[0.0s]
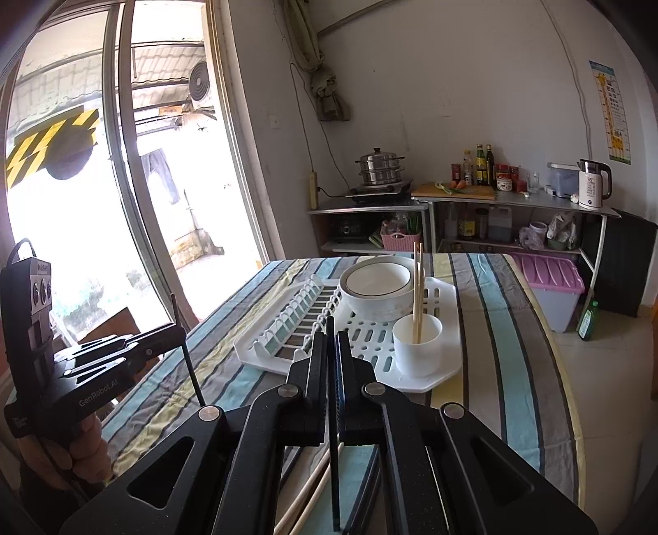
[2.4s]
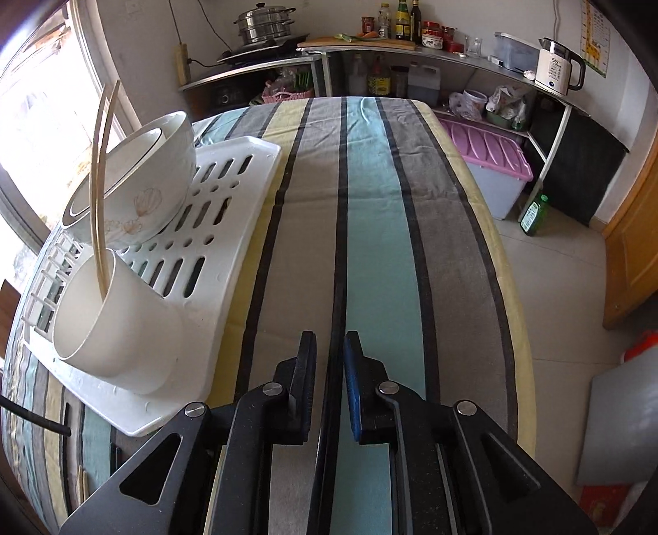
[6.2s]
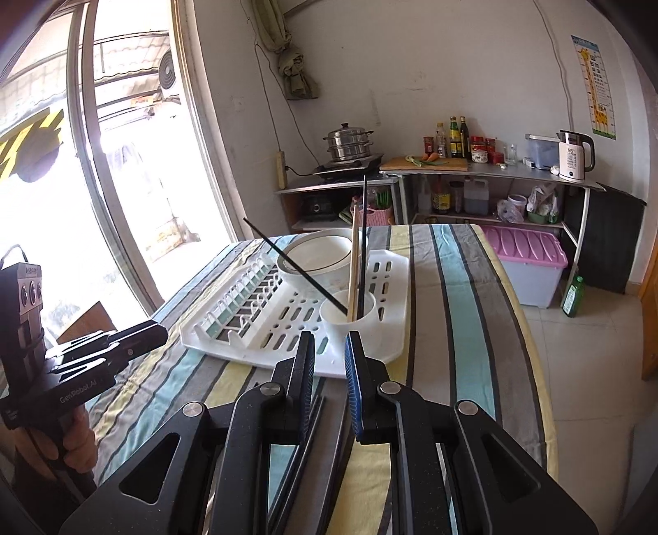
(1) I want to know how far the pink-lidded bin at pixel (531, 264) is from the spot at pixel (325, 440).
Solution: 125.3 cm.
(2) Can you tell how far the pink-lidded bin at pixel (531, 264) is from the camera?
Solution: 94.3 cm.
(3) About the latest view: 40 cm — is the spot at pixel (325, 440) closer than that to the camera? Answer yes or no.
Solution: Yes.
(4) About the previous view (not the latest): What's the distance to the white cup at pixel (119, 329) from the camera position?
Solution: 8.6 cm.
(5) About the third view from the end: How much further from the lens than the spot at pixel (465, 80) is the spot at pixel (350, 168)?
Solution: 72.5 cm.
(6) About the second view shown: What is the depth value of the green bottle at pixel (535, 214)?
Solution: 87.6 cm.
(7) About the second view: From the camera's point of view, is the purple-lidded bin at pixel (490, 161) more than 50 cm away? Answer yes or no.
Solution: Yes.
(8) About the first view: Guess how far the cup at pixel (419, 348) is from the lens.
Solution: 28.7 cm.
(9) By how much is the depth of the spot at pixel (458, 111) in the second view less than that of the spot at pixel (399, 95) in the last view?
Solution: 32.2 cm.
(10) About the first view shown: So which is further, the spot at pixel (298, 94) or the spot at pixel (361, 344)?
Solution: The spot at pixel (298, 94).
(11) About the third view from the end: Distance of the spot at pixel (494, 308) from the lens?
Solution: 40.0 cm.
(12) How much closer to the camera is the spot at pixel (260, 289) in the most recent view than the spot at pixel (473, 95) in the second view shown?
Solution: 35.9 cm.
